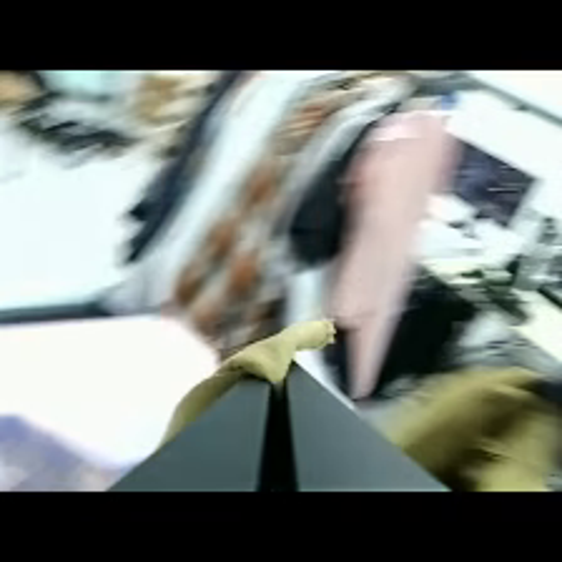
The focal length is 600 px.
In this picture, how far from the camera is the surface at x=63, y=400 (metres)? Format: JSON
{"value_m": 1.014}
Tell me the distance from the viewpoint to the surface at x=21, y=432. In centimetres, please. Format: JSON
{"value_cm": 91.6}
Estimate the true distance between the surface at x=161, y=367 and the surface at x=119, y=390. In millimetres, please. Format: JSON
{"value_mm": 122}
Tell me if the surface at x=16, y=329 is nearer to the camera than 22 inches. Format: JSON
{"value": false}
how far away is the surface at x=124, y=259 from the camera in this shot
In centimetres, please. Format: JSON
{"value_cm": 137.2}
